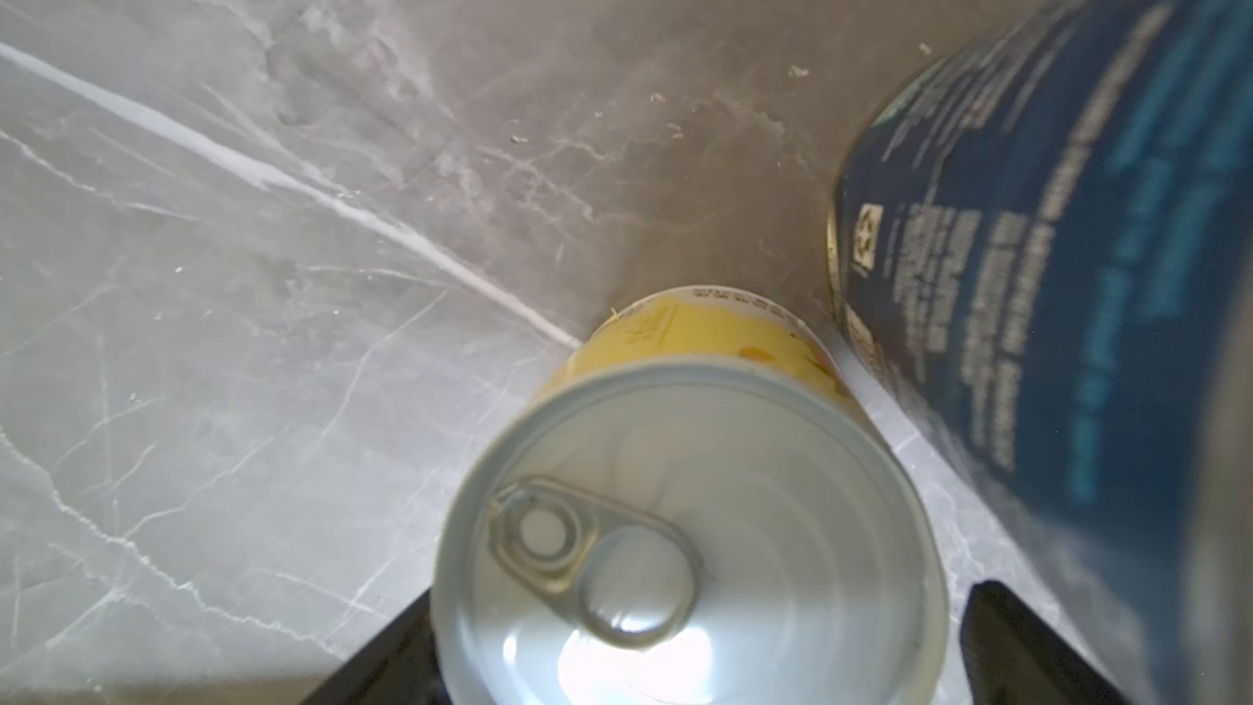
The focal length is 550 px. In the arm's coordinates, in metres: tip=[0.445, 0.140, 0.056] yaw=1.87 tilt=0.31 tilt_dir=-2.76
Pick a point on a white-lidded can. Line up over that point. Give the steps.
White-lidded can: at (689, 592)
Spot straight below the gripper: (709, 609)
Gap right in the image: about -0.003 m
Gap up in the image: about 0.011 m
Image right, in the arm's axes = (cos(yaw), sin(yaw)) = (cos(1.87), sin(1.87)) = (-0.295, 0.956)
Image up, in the arm's axes = (-sin(yaw), cos(yaw)) = (-0.956, -0.295)
Move = gap right * image right + gap up * image up = -0.003 * (-0.295, 0.956) + 0.011 * (-0.956, -0.295) = (-0.010, -0.006) m
Target = tip + move = (0.445, 0.140) + (-0.010, -0.006) = (0.435, 0.134) m
Distance to move = sqrt((-0.010)^2 + (-0.006)^2) = 0.012 m
Lined up before moving (within 0.02 m)? 0.012 < 0.02, so yes
